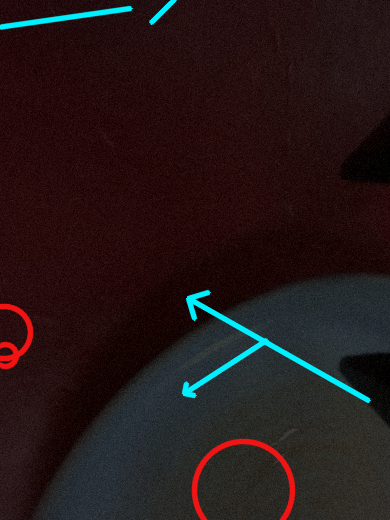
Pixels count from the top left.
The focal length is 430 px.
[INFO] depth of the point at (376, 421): 14.5 cm.
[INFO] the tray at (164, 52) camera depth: 11.7 cm.
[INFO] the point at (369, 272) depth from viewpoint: 14.4 cm.
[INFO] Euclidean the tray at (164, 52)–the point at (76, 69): 2.4 cm.
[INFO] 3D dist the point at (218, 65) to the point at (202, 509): 13.0 cm.
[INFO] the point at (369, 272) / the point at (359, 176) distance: 6.5 cm.
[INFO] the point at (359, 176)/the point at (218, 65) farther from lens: The point at (218, 65).
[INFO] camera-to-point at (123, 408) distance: 11.7 cm.
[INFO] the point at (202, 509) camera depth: 12.6 cm.
